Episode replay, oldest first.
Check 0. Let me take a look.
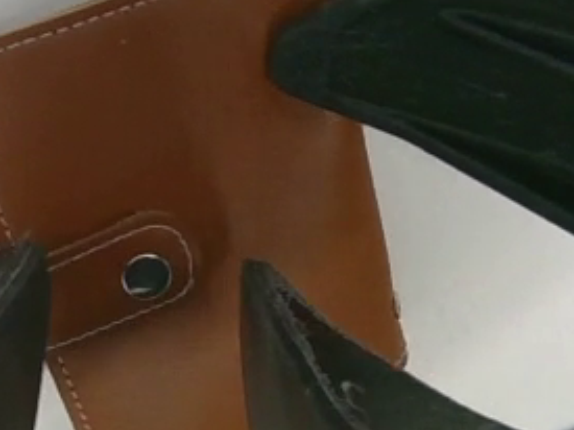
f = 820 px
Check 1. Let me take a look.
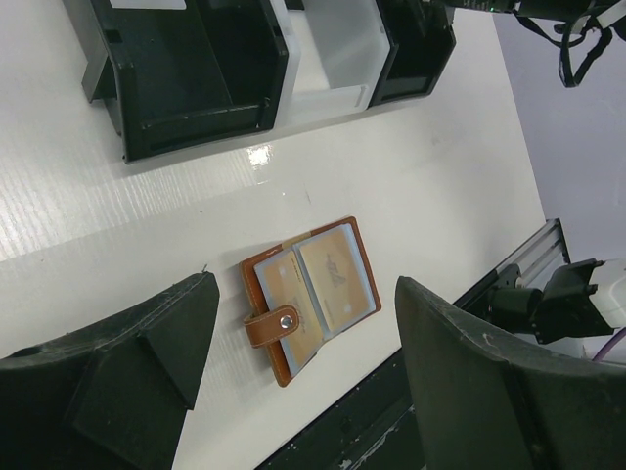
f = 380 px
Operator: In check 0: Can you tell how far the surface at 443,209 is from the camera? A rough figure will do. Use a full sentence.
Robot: Along the camera's viewing axis, the surface at 443,209 is 21cm out.
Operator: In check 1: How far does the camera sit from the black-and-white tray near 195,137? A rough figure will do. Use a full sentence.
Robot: From the lens, the black-and-white tray near 195,137 is about 27cm away.
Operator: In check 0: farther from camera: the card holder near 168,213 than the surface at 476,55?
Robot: yep
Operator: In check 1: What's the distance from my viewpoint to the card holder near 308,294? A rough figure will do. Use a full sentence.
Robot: Along the camera's viewing axis, the card holder near 308,294 is 34cm out.
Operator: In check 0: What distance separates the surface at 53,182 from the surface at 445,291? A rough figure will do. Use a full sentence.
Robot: The distance of the surface at 53,182 from the surface at 445,291 is about 11cm.
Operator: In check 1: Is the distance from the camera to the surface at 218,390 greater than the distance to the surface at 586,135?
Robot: nope
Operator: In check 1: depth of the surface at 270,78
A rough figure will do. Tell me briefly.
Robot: The camera is separated from the surface at 270,78 by 28cm.
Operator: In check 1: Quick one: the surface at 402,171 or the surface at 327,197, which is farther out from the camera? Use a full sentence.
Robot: Between the surface at 327,197 and the surface at 402,171, the one lying at greater depth is the surface at 402,171.
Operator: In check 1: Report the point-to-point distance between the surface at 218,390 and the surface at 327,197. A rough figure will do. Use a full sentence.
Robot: A string stretched from the surface at 218,390 to the surface at 327,197 would measure 20cm.
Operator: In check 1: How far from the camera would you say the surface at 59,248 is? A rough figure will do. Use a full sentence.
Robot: The z-distance from the camera to the surface at 59,248 is 24cm.
